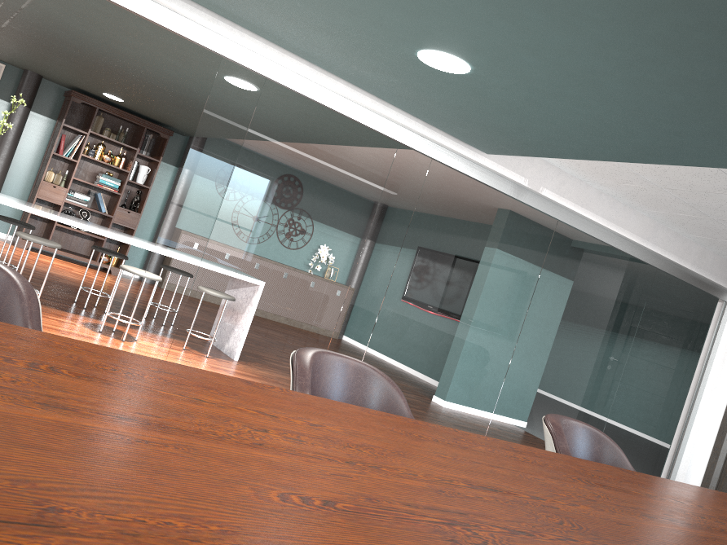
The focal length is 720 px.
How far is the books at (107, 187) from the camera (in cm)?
917.3
